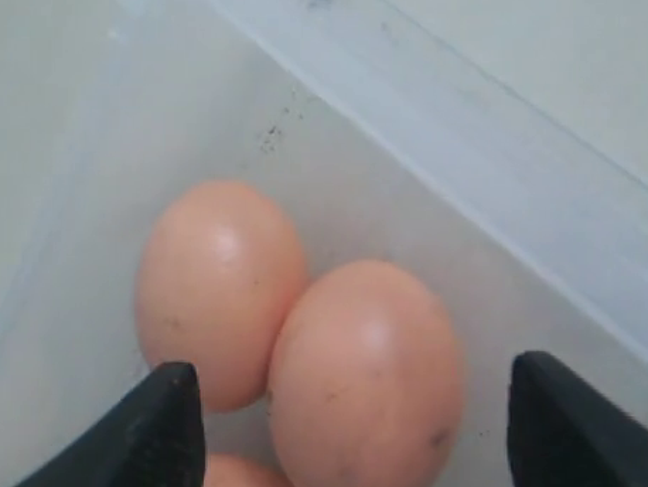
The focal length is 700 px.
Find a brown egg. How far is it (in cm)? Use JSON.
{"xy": [367, 387], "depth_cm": 12.9}
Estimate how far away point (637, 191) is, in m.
0.16
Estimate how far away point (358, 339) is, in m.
0.13
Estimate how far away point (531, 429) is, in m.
0.11
